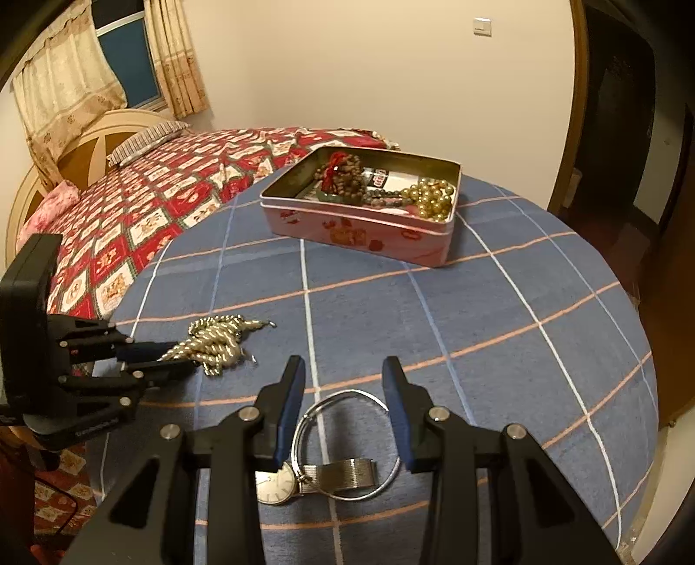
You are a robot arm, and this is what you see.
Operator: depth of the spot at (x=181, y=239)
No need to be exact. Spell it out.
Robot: thirty centimetres
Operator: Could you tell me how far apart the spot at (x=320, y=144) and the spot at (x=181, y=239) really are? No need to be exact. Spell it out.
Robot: thirty-six centimetres
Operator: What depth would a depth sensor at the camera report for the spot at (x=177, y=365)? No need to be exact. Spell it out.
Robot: seventeen centimetres
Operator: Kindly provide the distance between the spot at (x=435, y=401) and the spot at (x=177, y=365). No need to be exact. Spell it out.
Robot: nineteen centimetres
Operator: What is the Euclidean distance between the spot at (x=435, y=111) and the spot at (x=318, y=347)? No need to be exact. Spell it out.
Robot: one hundred forty-two centimetres
